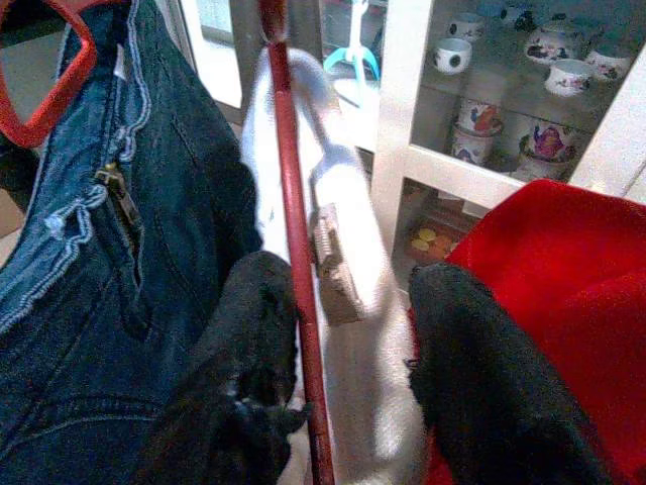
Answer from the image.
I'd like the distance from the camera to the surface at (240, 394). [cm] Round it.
6 centimetres
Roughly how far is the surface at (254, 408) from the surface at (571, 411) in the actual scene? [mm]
46 millimetres
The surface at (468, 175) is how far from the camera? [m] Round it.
0.61 metres
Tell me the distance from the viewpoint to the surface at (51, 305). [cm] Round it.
12 centimetres
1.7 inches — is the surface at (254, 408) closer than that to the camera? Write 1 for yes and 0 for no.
0
